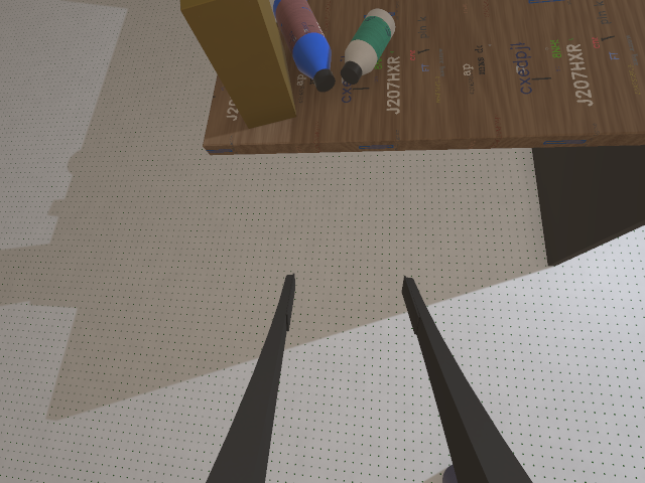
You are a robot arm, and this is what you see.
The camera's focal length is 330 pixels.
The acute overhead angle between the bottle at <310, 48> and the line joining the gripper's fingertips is 69°.
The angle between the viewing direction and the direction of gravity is 20°.
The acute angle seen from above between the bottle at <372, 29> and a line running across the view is 62°.
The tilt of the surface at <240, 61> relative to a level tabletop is 90°.
